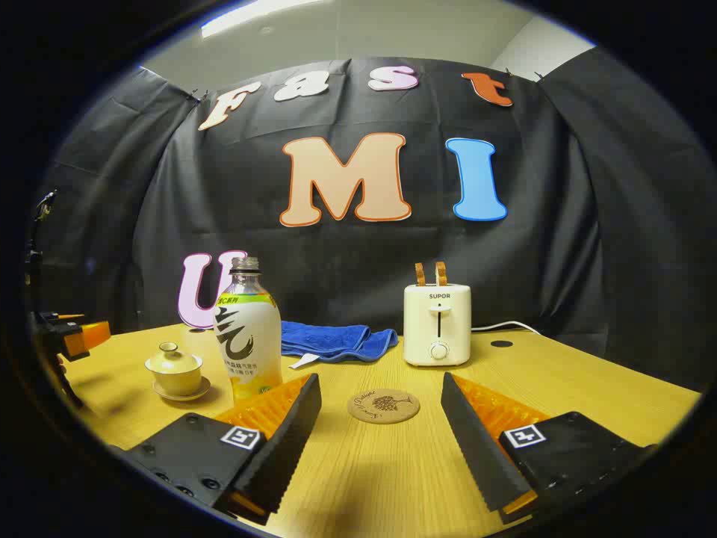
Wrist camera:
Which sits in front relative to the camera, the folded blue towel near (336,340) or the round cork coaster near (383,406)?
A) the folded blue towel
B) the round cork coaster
B) the round cork coaster
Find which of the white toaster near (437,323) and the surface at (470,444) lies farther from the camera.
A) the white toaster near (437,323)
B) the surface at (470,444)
A) the white toaster near (437,323)
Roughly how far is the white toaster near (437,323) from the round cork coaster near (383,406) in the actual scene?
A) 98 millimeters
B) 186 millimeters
B) 186 millimeters
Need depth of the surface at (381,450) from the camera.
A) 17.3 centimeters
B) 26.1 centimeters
A) 17.3 centimeters
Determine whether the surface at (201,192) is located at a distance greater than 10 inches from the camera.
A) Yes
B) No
A) Yes
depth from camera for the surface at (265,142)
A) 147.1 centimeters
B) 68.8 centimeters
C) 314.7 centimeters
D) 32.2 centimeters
B) 68.8 centimeters
